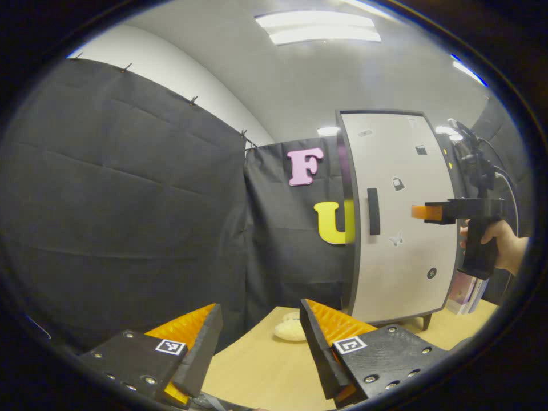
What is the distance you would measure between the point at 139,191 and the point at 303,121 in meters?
2.979

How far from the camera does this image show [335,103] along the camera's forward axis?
230.5 centimetres

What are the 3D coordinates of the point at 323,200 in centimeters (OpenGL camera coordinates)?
(33.1, 3.7, -118.6)

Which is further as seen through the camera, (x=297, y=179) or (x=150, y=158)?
(x=297, y=179)

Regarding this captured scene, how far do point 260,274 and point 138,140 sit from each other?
1104mm

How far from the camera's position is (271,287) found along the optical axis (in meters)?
1.036

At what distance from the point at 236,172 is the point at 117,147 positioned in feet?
3.003

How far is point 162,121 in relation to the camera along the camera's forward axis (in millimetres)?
740

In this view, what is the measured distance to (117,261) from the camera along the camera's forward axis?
483 millimetres

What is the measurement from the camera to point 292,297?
981mm

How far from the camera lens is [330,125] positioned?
2.881 m

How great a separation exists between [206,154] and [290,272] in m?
0.984

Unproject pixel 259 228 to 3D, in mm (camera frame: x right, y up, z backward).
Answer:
(-95, -170, -1193)

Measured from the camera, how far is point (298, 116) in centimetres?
275.8

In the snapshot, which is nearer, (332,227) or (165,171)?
(165,171)

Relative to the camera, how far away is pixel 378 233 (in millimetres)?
437

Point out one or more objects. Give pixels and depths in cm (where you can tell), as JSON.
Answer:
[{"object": "door", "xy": [402, 228], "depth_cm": 42.8}, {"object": "wooden table", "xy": [257, 371]}, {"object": "handle", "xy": [374, 211], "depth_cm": 45.4}]
